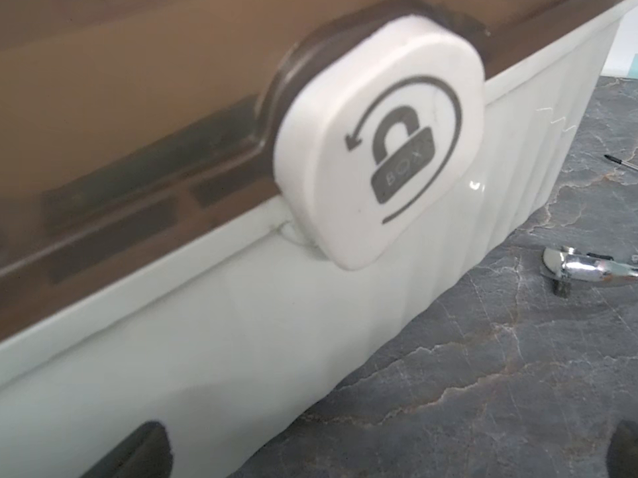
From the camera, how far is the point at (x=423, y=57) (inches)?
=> 3.2
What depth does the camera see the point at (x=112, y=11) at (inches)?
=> 2.5
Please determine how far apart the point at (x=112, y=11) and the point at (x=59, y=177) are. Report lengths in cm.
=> 2.5
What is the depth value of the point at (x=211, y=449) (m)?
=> 0.163
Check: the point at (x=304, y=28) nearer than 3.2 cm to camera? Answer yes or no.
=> No
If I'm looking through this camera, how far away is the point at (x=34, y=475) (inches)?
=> 4.3
